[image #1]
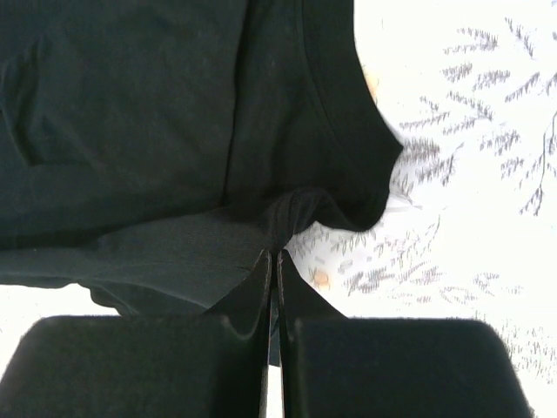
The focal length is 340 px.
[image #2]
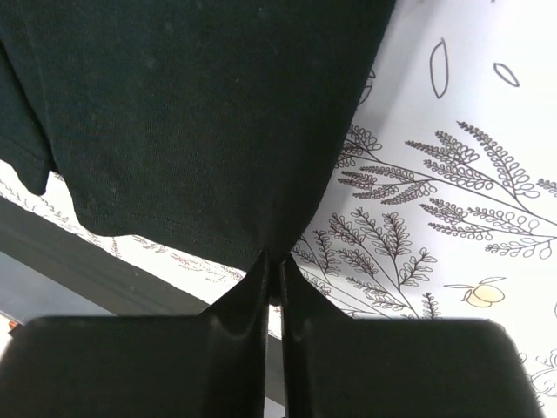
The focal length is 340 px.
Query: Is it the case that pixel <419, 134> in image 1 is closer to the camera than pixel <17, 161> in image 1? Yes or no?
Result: Yes.
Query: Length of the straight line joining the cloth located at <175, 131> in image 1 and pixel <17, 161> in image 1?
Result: 0.146 meters or so.
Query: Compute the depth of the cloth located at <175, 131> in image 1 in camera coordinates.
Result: 0.231 meters, roughly.
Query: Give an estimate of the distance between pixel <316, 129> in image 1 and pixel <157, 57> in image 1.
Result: That's roughly 0.112 meters.
